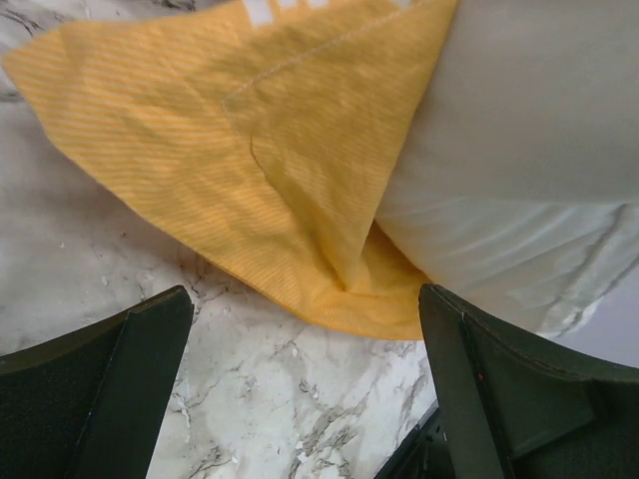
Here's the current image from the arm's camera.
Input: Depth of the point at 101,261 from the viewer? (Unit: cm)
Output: 17.6 centimeters
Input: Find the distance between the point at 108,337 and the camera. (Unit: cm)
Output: 9.2 centimeters
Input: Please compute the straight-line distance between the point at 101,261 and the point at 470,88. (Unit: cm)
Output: 17.3 centimeters
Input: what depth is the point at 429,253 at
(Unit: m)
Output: 0.239 meters
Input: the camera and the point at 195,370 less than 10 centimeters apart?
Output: no
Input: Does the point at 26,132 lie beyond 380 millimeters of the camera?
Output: no
